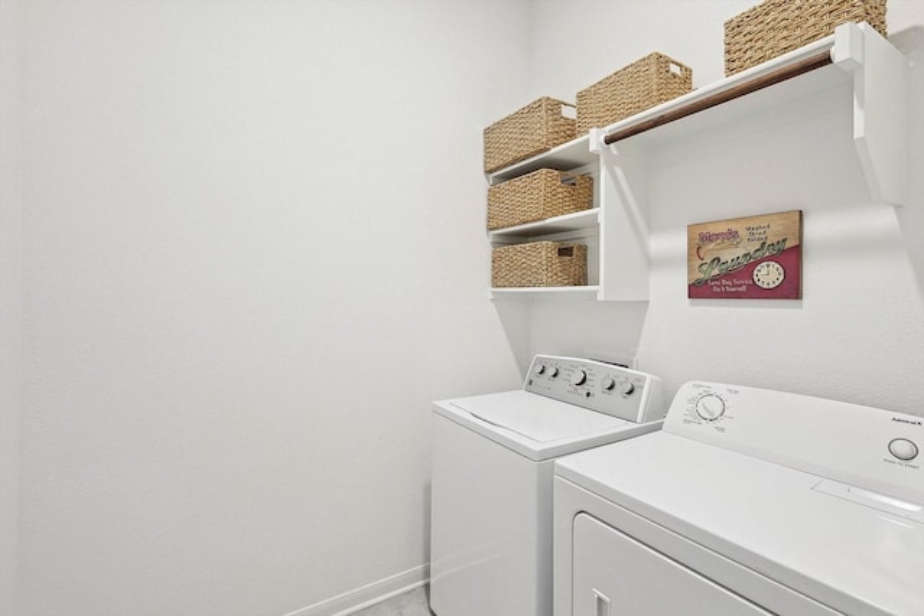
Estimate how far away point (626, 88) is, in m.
1.416
